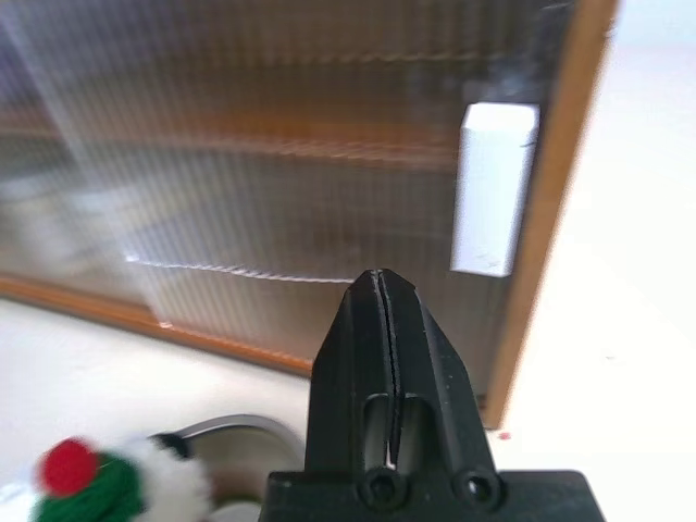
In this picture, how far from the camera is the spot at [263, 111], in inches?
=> 6.2 inches
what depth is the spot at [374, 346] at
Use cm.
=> 7.5 centimetres
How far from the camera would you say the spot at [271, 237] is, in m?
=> 0.196 metres
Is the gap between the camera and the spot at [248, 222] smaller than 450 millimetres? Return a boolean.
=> True
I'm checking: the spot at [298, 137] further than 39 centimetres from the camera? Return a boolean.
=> False
